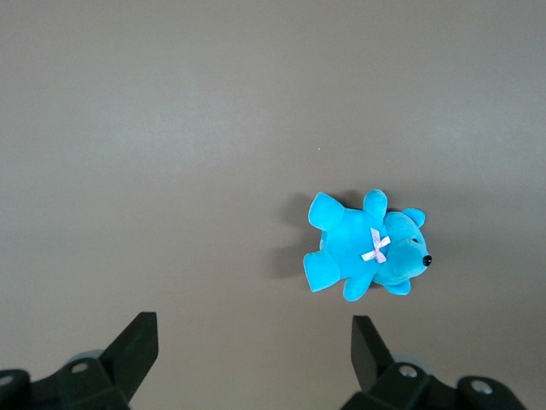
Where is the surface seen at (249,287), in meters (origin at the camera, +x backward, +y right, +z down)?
(-0.571, -0.045, 0.134)

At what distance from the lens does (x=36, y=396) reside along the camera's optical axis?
3.73 inches

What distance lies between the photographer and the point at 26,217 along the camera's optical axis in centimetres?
56.9

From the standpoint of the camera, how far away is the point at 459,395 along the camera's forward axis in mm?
93

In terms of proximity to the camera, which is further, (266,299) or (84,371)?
(266,299)

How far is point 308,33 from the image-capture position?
1.631ft

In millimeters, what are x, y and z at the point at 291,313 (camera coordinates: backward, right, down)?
(-575, 28, 181)

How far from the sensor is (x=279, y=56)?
1.656 feet

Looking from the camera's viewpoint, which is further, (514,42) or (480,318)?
(480,318)

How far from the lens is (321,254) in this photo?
0.500 metres

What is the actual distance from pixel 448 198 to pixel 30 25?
0.712m

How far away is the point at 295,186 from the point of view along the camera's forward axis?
0.538 meters

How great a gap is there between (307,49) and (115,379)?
50.3cm

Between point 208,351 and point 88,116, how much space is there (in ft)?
1.480

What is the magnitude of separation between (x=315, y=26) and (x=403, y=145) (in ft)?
0.740

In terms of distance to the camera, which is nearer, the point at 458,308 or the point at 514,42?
the point at 514,42

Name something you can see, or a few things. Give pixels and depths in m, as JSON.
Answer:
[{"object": "blue teddy", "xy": [368, 247], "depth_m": 0.509}]

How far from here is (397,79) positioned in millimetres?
502
